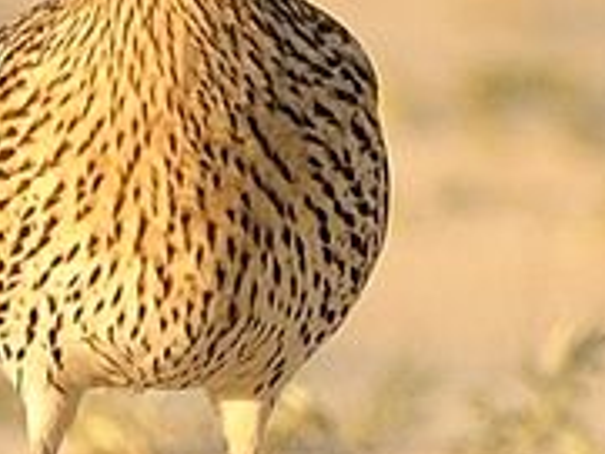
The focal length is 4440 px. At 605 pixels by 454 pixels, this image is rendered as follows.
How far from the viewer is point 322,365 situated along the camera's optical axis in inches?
378

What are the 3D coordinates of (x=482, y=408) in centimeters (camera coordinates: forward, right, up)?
(798, 32, -32)

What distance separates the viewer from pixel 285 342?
20.0ft

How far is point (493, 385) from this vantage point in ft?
30.7

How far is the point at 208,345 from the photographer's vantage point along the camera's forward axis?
5.97 m

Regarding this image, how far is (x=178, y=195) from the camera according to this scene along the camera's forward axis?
5.89 meters

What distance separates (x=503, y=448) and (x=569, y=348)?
0.77ft

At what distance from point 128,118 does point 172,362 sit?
13.2 inches

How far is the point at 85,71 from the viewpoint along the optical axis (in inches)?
236

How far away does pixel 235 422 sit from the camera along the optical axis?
6.41 m

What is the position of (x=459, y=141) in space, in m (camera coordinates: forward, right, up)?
(10.87, 0.38, 0.21)

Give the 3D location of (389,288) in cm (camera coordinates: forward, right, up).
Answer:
(1004, 19, -14)

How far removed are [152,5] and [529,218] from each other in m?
4.47

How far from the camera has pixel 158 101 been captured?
19.5ft

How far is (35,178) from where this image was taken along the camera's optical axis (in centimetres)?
600
